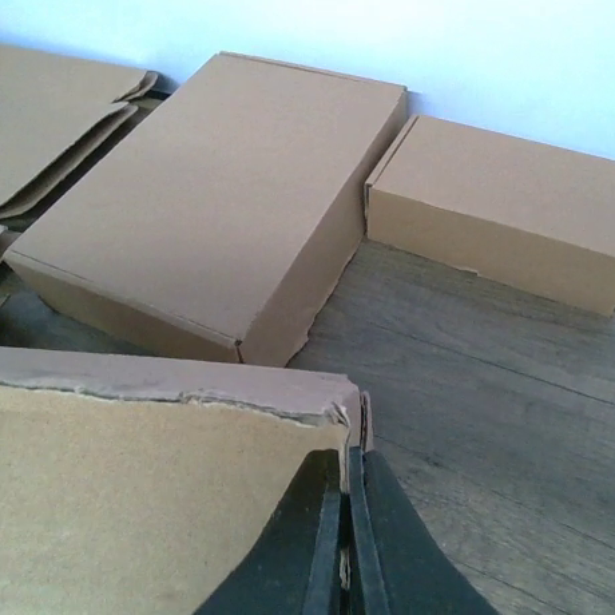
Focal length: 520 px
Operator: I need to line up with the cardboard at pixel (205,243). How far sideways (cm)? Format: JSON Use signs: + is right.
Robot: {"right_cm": -8.6}
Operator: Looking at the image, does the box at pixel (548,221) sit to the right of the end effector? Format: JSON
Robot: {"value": true}
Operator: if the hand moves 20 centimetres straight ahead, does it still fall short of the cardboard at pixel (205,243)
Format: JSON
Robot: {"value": true}
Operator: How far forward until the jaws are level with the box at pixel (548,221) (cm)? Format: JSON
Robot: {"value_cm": 25.1}
